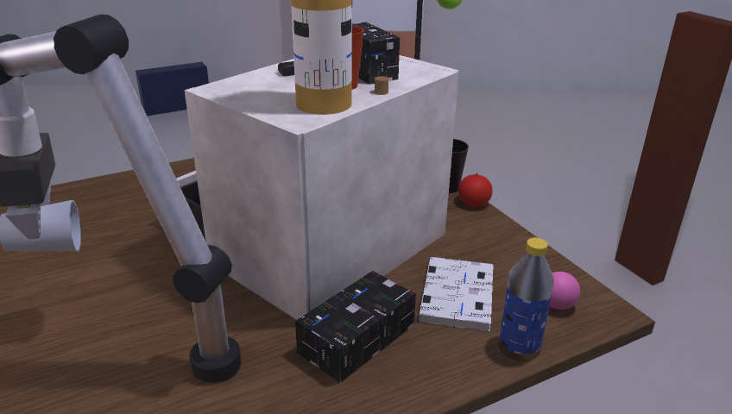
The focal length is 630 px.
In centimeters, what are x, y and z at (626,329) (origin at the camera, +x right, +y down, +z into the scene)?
(44.2, 20.8, 106.3)

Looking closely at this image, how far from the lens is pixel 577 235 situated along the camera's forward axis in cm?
265.8

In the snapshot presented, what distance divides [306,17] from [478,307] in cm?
55.9

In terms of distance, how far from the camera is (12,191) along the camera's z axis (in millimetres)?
854

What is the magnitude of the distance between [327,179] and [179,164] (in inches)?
29.86

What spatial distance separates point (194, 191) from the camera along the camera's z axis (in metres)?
1.315

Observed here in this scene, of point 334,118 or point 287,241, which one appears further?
point 287,241

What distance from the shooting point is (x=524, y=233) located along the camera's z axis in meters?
1.324

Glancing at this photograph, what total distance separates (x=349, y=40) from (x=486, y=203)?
60.8cm

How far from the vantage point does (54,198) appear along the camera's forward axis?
4.703 ft

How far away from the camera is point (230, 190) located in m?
1.062

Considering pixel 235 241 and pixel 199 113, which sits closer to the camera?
pixel 199 113

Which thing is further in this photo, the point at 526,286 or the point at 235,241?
the point at 235,241

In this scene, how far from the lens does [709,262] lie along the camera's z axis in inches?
98.22

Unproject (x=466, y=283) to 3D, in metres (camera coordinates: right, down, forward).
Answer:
(0.184, 0.139, 1.141)

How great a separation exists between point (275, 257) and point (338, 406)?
10.66 inches

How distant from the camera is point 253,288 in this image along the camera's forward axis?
1137 mm

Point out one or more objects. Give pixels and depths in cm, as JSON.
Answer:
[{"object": "charger", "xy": [287, 68], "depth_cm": 110.3}, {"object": "cup", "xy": [49, 230], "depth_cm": 92.7}, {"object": "box", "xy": [355, 325], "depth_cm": 96.1}, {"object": "book", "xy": [457, 294], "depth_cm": 111.3}]
